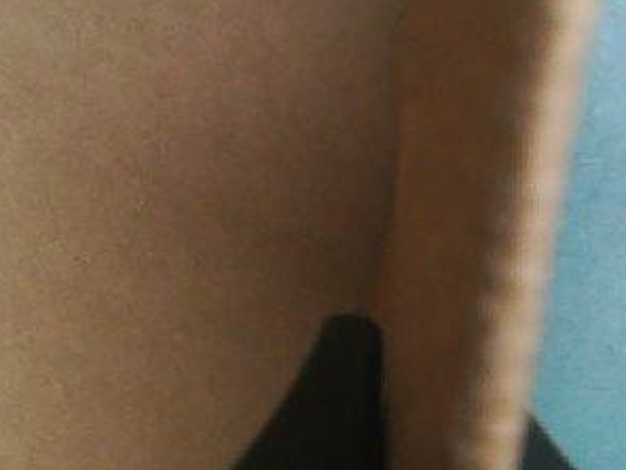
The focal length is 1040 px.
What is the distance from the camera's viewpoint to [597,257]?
0.238 meters

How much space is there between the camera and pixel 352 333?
0.115 m

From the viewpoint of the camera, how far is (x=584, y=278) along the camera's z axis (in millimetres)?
239

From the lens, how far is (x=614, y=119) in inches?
9.13

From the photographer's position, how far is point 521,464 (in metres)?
0.089
